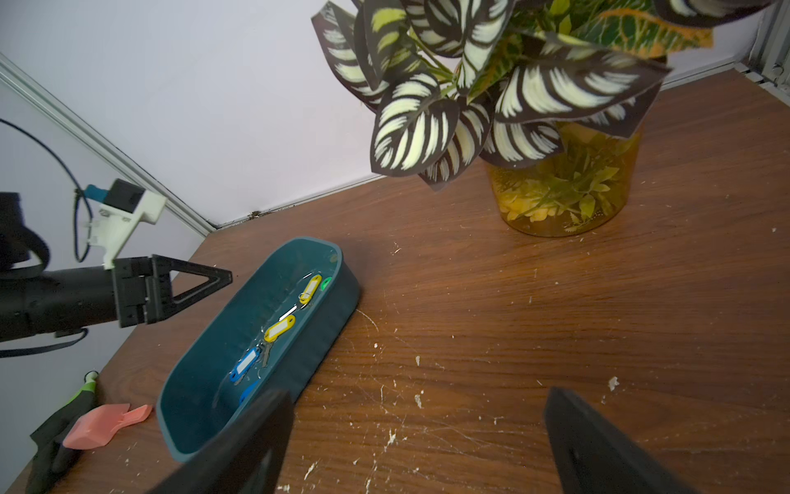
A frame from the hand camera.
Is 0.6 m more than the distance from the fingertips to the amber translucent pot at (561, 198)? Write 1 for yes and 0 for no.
1
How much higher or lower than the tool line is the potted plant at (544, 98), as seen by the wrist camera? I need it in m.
Target offset 0.089 m up.
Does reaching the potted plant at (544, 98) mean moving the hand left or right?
Right for the potted plant at (544, 98).
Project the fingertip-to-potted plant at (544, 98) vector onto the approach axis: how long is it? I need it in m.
Estimated 0.068 m.
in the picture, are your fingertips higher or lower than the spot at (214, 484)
The fingertips are higher in the picture.
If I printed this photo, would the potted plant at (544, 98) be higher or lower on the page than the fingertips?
The potted plant at (544, 98) is higher in the photo.
